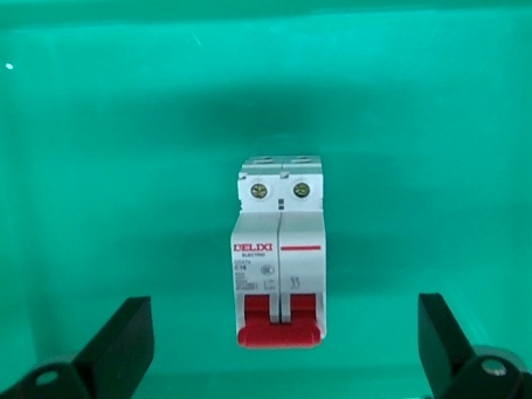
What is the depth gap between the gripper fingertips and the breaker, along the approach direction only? The breaker: 1.0cm.
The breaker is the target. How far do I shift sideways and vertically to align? 0.2cm to the left and 1.5cm up, roughly.
